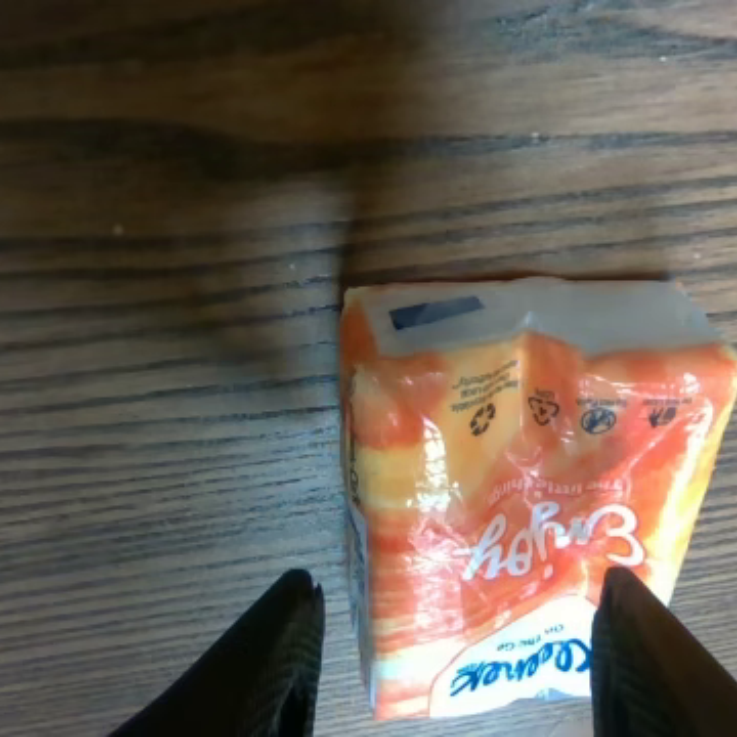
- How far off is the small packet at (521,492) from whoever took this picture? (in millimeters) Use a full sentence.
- By my estimate, the small packet at (521,492) is 93 millimeters from the camera.
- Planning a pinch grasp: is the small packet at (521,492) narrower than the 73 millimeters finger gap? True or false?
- true
